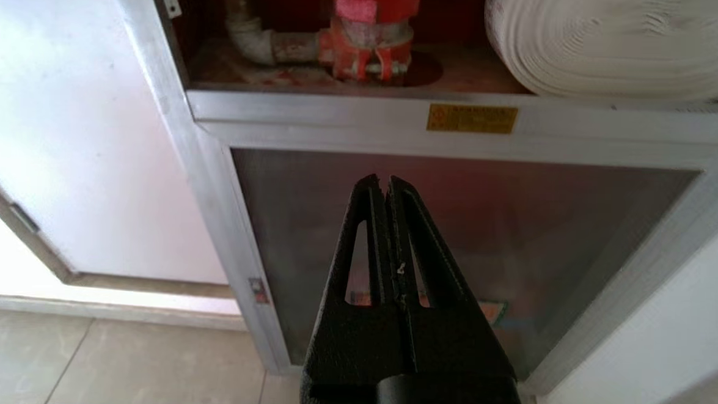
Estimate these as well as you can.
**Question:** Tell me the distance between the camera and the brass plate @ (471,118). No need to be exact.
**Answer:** Approximately 43cm.

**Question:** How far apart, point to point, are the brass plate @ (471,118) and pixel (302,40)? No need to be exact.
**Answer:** Approximately 21cm.

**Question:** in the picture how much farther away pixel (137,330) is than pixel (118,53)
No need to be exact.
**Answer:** Approximately 60cm.

